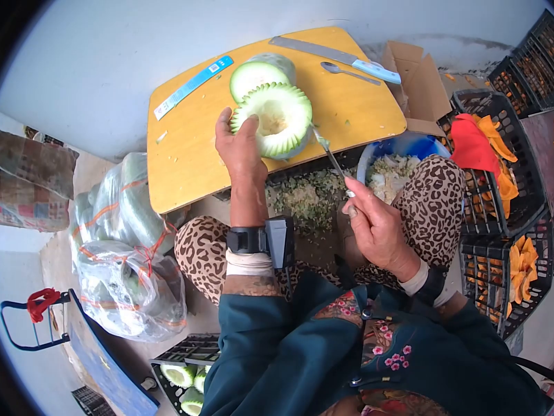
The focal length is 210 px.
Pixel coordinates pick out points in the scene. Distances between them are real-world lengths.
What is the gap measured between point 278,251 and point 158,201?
0.318 m

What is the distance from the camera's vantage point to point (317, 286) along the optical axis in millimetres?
369

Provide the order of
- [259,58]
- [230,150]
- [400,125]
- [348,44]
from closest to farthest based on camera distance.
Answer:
[230,150], [259,58], [400,125], [348,44]

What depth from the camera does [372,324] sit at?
0.198 metres

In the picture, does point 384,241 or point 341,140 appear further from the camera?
point 341,140

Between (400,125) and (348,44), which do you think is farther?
(348,44)

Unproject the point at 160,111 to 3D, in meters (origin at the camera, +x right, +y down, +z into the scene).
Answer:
(-0.318, -0.255, 0.467)

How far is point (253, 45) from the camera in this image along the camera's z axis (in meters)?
0.458

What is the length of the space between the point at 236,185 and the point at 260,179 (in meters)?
0.037

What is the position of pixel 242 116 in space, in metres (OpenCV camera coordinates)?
(-0.055, -0.141, 0.306)

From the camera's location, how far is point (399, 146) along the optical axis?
0.589 metres

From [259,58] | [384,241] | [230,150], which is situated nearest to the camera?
[384,241]

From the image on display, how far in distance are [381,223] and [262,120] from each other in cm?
24.5

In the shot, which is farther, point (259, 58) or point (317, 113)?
point (317, 113)

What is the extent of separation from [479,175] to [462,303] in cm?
44.0

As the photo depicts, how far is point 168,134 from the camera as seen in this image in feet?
1.488

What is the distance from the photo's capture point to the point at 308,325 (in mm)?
227

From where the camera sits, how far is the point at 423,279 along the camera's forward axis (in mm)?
241

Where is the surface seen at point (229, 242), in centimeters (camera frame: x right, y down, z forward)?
(-6.6, 4.8, 29.0)

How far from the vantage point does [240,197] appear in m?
0.283

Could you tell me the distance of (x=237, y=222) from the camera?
288 mm

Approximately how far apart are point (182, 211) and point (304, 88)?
0.536 m

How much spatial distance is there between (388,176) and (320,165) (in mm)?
223
